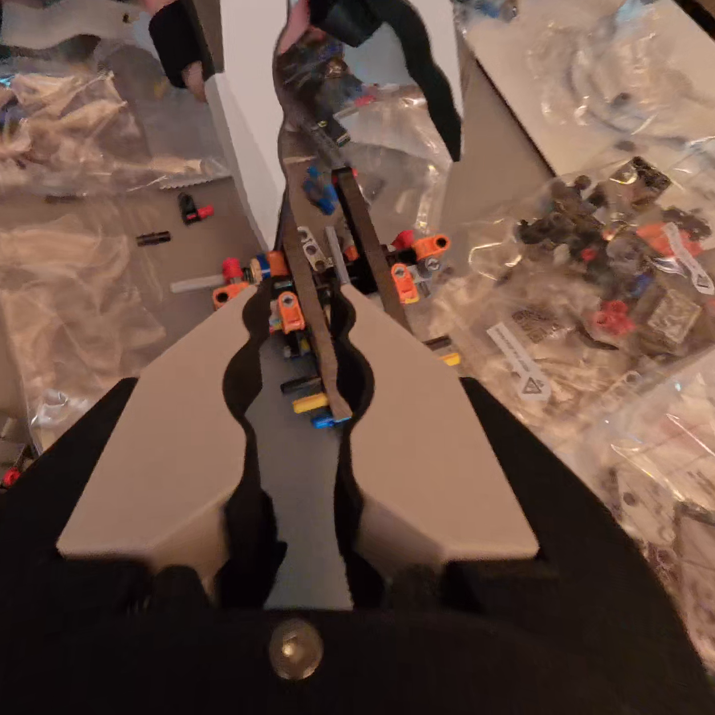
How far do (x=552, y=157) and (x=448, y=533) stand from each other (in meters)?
0.266

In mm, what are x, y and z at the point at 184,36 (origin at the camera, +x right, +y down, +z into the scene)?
(-64, -118, 153)

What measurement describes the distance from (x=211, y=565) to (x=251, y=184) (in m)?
0.134

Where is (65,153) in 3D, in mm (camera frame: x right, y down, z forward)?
(-145, -102, 204)

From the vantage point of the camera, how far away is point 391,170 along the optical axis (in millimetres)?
251

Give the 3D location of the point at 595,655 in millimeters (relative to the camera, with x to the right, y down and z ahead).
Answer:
(26, 34, 59)

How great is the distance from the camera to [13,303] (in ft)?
0.626

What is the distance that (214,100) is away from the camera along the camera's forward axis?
0.149 metres

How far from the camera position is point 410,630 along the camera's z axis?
0.178 ft

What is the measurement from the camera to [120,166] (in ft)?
0.707

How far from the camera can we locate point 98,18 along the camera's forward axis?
0.241 metres

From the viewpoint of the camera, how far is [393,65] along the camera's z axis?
0.215m

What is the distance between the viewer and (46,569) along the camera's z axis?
5.7 cm

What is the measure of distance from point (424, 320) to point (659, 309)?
10.9 cm

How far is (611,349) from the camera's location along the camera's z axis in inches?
8.81

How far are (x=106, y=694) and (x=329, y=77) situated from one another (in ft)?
0.941
